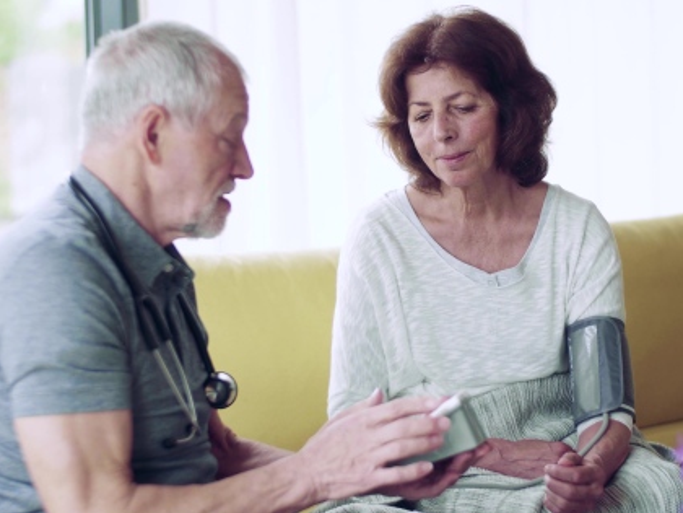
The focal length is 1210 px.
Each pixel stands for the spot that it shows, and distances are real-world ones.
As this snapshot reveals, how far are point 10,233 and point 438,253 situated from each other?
90 cm

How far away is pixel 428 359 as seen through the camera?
208 cm

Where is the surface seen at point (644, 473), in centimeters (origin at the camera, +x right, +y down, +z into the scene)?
(49, 35, 195)

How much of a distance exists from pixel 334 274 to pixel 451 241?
46 cm

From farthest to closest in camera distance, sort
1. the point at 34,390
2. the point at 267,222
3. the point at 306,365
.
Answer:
the point at 267,222
the point at 306,365
the point at 34,390

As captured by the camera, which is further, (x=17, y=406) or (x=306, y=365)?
(x=306, y=365)

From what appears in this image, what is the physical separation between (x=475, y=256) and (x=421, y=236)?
0.10 m

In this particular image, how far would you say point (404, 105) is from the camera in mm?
2228

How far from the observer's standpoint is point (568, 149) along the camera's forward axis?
3479mm

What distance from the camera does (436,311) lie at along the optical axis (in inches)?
82.8

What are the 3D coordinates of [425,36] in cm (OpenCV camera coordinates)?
(15, -39, 216)

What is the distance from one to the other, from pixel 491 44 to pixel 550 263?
0.40 m

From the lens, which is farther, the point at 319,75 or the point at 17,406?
the point at 319,75

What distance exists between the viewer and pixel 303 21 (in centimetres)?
300

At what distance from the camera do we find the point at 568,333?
2.09 m

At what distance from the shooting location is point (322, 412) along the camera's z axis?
2.45 m

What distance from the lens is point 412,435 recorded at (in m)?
1.42

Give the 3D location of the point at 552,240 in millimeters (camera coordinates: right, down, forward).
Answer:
(374, -29, 2143)

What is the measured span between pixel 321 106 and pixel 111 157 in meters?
1.61

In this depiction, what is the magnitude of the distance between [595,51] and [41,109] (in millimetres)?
1609

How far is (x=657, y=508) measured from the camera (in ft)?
6.23

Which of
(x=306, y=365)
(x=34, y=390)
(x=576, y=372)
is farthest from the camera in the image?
(x=306, y=365)
